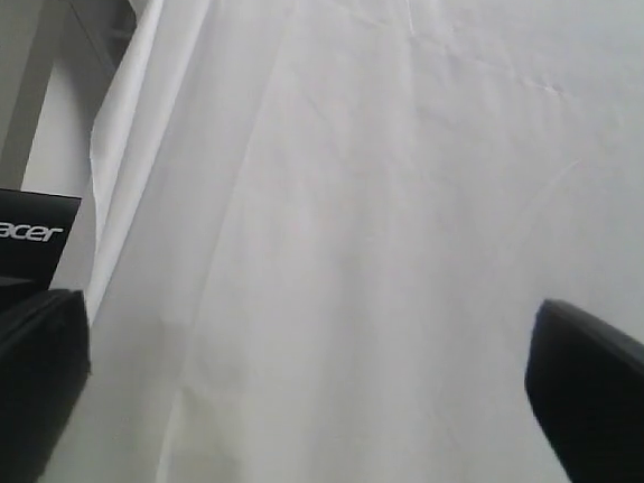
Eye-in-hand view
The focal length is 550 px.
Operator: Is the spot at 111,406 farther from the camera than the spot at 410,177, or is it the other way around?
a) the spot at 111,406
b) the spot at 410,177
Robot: b)
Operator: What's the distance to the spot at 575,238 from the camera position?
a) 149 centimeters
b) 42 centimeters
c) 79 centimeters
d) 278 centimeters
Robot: c)
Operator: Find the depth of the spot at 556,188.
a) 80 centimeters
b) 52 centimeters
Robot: a)
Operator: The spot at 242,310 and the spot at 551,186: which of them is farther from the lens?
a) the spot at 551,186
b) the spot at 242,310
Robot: a)
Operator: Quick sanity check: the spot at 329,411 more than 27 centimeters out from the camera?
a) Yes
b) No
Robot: a)
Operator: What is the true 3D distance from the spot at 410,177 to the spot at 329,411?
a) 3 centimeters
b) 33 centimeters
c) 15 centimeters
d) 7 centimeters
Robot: b)
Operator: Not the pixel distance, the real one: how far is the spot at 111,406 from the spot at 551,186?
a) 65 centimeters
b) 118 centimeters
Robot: a)
